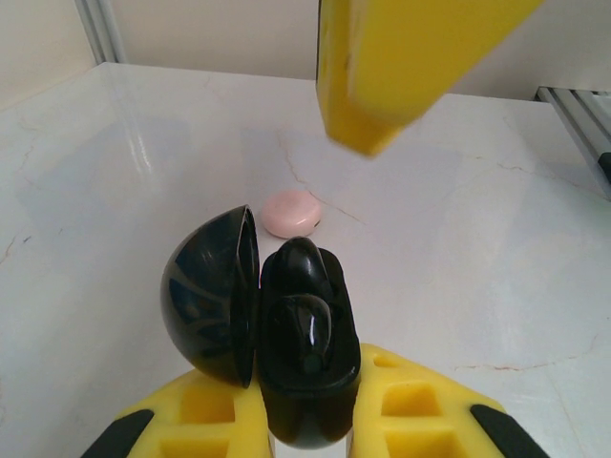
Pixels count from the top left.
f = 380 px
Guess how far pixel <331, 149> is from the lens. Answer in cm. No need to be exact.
~41 centimetres
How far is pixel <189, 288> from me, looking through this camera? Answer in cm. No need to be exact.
~7 centimetres
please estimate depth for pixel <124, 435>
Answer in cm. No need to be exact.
~6 centimetres
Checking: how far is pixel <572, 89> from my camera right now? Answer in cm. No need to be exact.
~55 centimetres
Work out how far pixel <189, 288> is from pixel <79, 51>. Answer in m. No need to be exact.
~0.74 metres
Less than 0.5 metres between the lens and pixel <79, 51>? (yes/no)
No
